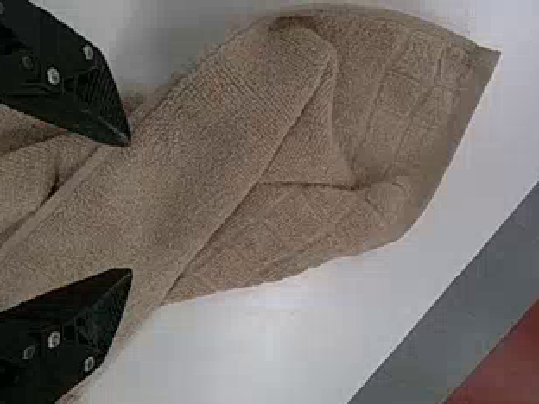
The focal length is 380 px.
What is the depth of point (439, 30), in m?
0.23
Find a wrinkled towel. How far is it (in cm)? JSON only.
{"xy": [275, 176], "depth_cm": 22.4}
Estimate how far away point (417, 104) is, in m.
0.25
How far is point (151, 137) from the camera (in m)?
0.20
